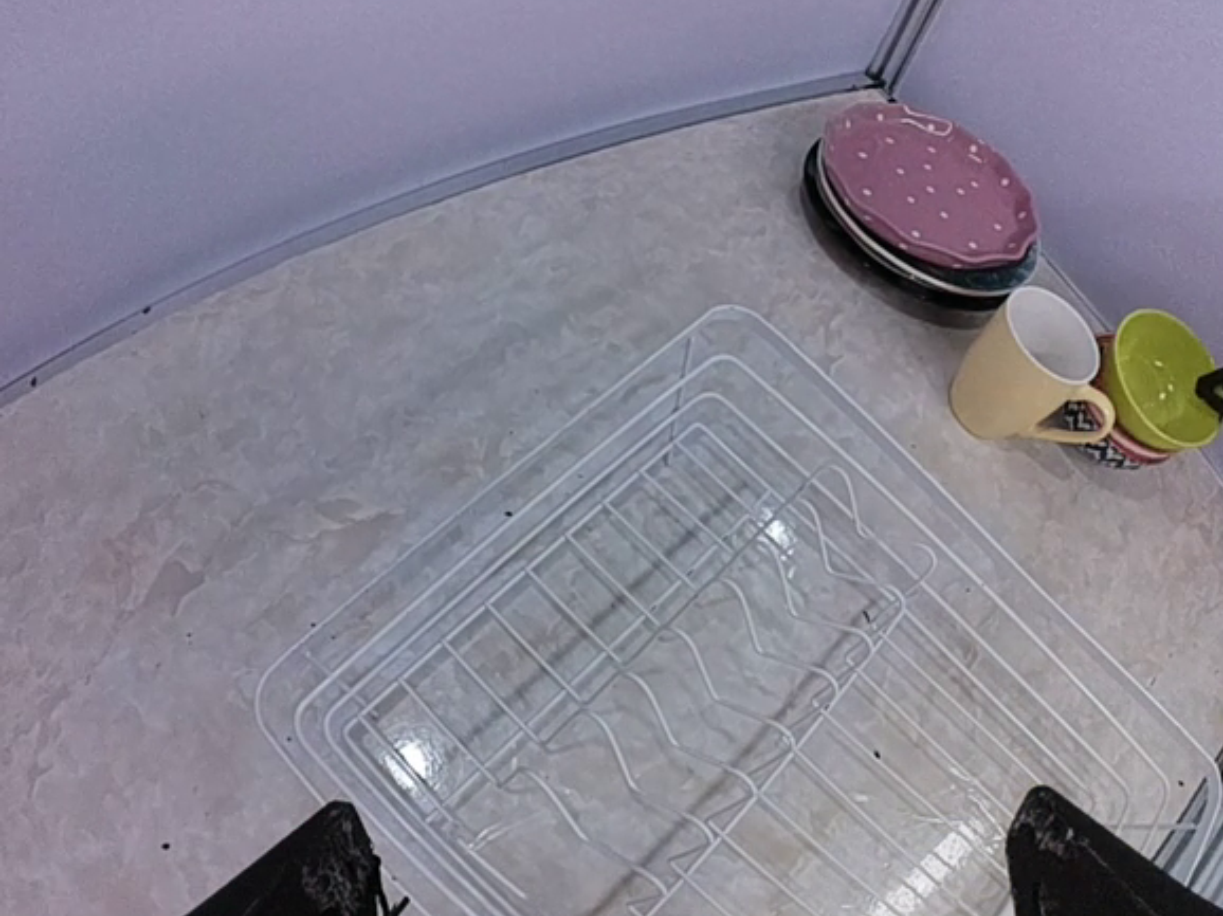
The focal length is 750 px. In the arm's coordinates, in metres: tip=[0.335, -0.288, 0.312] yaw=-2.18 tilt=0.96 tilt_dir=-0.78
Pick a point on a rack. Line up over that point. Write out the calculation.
Rack: pixel (716, 711)
Where the gripper would land: (556, 841)
Gap right in the picture: about 0.087 m
Gap up in the picture: about 0.073 m
Picture right, in the arm's axes = (cos(yaw), sin(yaw)) = (cos(-2.18), sin(-2.18)) = (-0.572, -0.820)
Picture up, in the arm's axes = (-sin(yaw), cos(yaw)) = (0.820, -0.572)
Move = gap right * picture right + gap up * picture up = 0.087 * (-0.572, -0.820) + 0.073 * (0.820, -0.572) = (0.010, -0.113) m
Target = tip + move = (0.335, -0.288) + (0.010, -0.113) = (0.345, -0.401) m
Length of the move = sqrt(0.010^2 + (-0.113)^2) = 0.113 m
Already lined up (within 0.02 m)? 0.113 >= 0.02, so no
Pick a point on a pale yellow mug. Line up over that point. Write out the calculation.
Pale yellow mug: pixel (1031, 362)
Where the gripper would land: (556, 841)
Gap right in the picture: about 0.280 m
Gap up in the picture: about 0.268 m
Picture right, in the arm's axes = (cos(yaw), sin(yaw)) = (cos(-2.18), sin(-2.18)) = (-0.572, -0.820)
Picture up, in the arm's axes = (-sin(yaw), cos(yaw)) = (0.820, -0.572)
Move = gap right * picture right + gap up * picture up = 0.280 * (-0.572, -0.820) + 0.268 * (0.820, -0.572) = (0.060, -0.383) m
Target = tip + move = (0.335, -0.288) + (0.060, -0.383) = (0.395, -0.671) m
Length of the move = sqrt(0.060^2 + (-0.383)^2) = 0.388 m
Already lined up (within 0.02 m)? 0.388 >= 0.02, so no
